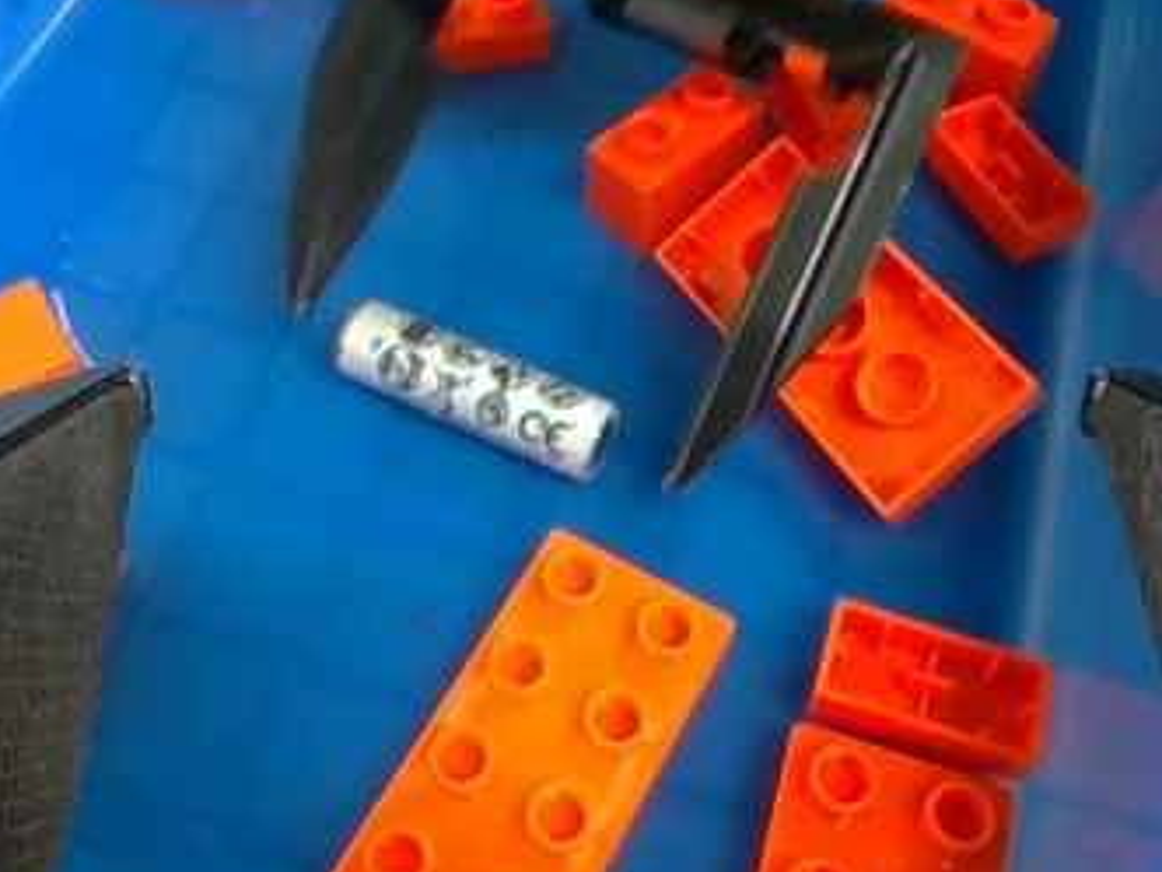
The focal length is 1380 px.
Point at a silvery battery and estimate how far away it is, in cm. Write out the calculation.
Location: (474, 386)
Opposite edges: (340, 328), (606, 446)
Span in the image = √((606 − 340)² + (446 − 328)²) = 291 px
Real span ≈ 4.7 cm
Depth = focal length × real span ÷ span in the image = 1380 × 4.7 ÷ 291 = 22.3 cm
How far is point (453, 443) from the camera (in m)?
0.217
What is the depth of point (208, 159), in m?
0.253
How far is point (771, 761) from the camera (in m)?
0.186
